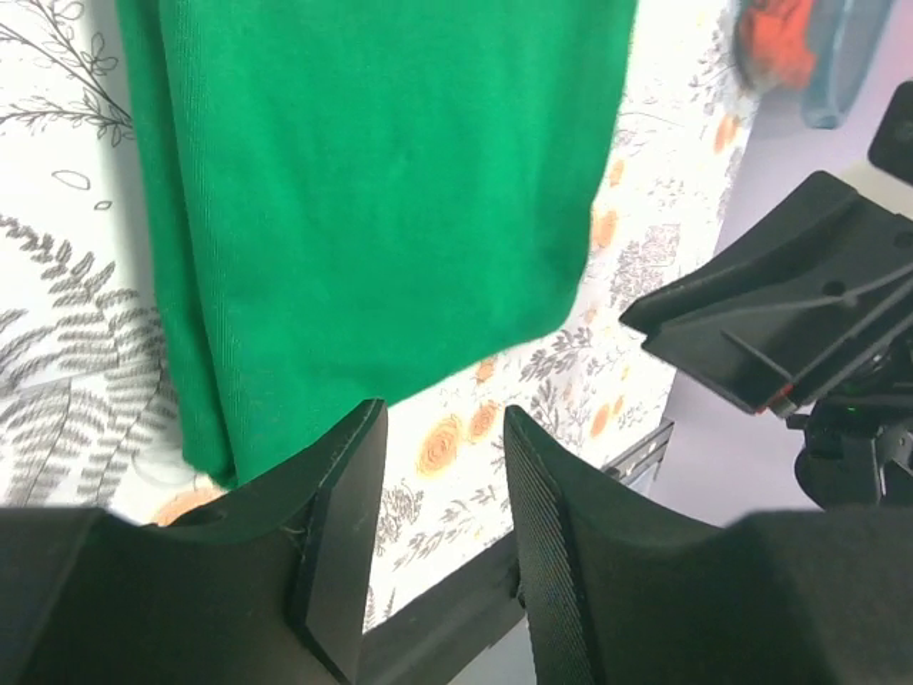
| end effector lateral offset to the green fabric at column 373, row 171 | Left: 2.4cm |
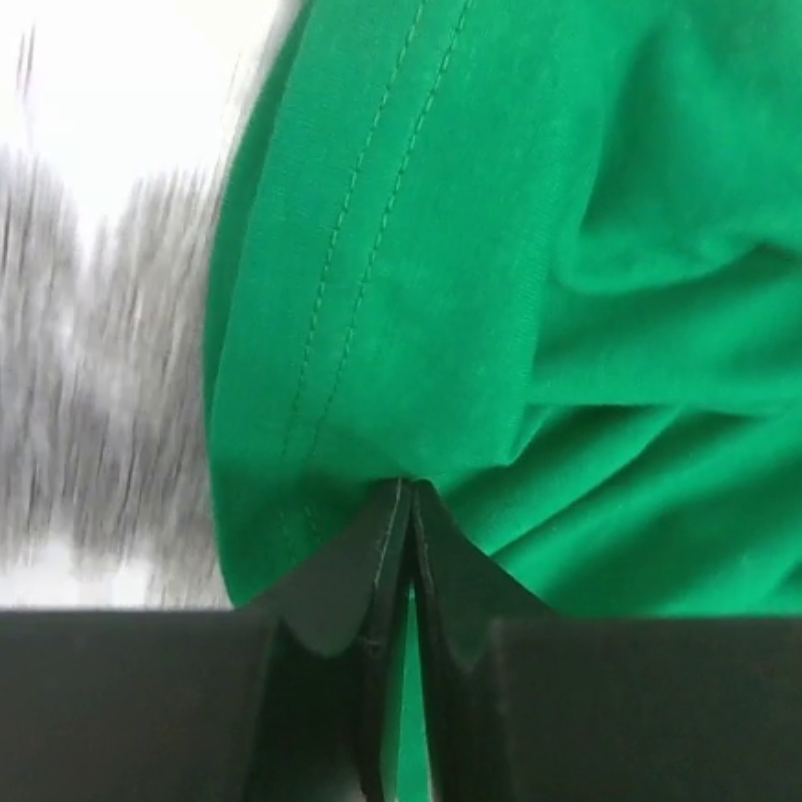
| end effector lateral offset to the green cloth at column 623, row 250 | Right: 3.9cm |
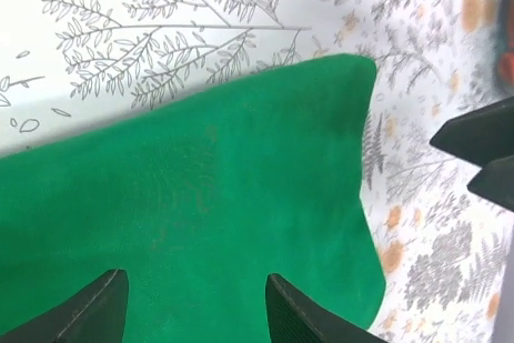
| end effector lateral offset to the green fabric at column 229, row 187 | Right: 1.7cm |
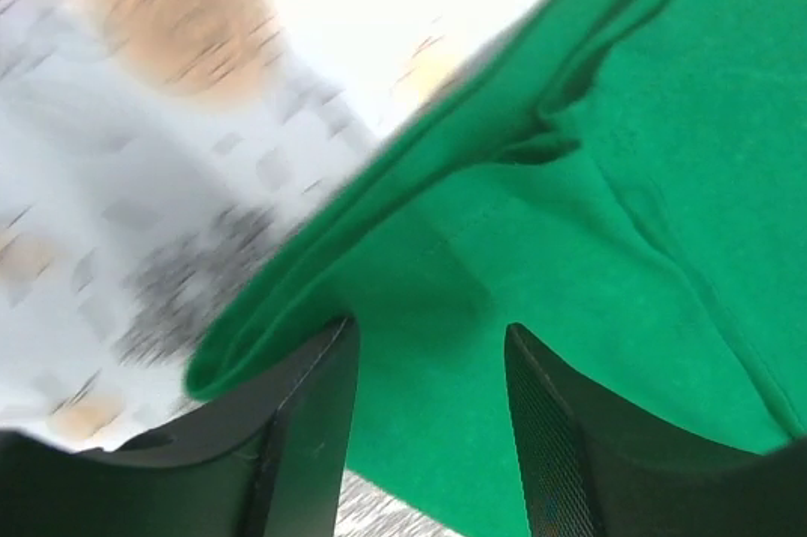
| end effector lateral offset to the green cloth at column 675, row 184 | Right: 6.6cm |
